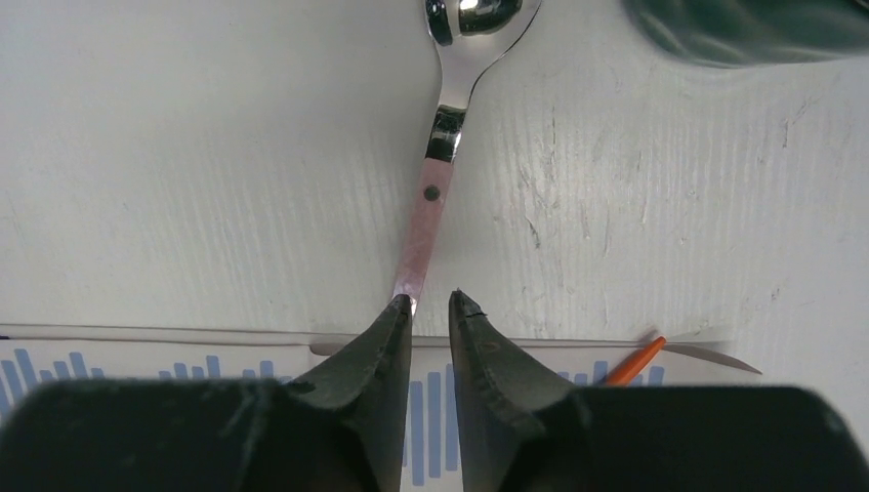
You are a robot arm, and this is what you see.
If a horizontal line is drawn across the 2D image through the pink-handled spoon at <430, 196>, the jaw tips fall below it.
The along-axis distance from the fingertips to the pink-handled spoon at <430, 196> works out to 1.9 inches.
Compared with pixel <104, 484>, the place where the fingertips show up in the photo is higher.
